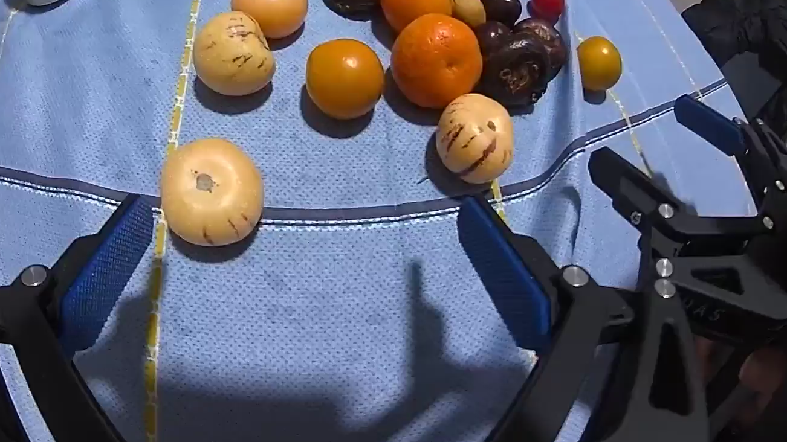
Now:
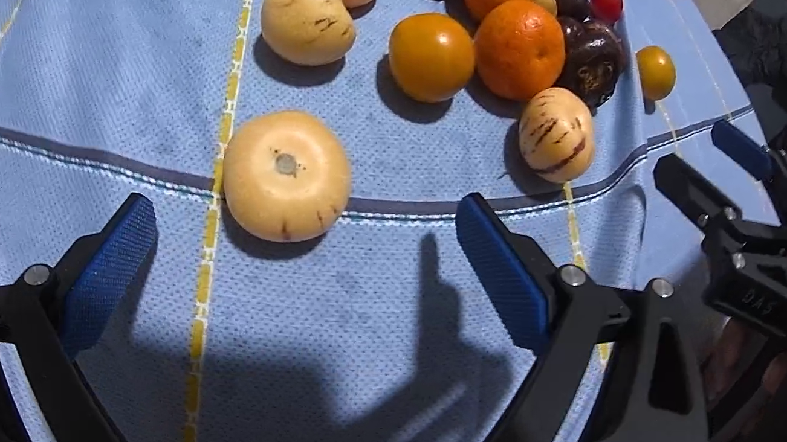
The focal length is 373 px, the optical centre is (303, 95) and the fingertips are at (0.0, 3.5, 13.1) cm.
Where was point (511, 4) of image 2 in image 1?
[421, 20]
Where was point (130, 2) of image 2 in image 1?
[92, 50]
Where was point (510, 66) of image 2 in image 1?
[421, 79]
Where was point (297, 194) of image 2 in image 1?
[212, 206]
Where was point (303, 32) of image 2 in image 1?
[224, 70]
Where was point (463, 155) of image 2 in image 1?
[382, 164]
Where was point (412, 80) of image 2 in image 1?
[325, 101]
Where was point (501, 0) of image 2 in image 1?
[415, 17]
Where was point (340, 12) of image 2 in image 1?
[255, 49]
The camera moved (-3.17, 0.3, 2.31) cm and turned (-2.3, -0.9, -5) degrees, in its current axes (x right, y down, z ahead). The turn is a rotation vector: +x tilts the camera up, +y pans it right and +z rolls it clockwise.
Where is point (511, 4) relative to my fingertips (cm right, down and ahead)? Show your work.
Match in image 1: (421, 20)
Lens distortion: too large to triangulate
Estimated depth: about 14.8 cm
Right of the camera: about 9.5 cm
Down from the camera: about -4.2 cm
From the fingertips = (right, down, depth) - fingertips = (9.5, -4.2, 14.8) - (0.0, 3.5, 13.1) = (9.5, -7.7, 1.7) cm
Between the fingers? no
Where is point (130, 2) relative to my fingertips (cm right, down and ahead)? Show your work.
Match in image 1: (92, 50)
Lens distortion: too large to triangulate
Estimated depth: about 18.4 cm
Right of the camera: about -9.5 cm
Down from the camera: about -5.1 cm
From the fingertips = (right, down, depth) - fingertips = (-9.5, -5.1, 18.4) - (0.0, 3.5, 13.1) = (-9.5, -8.6, 5.3) cm
Between the fingers? no
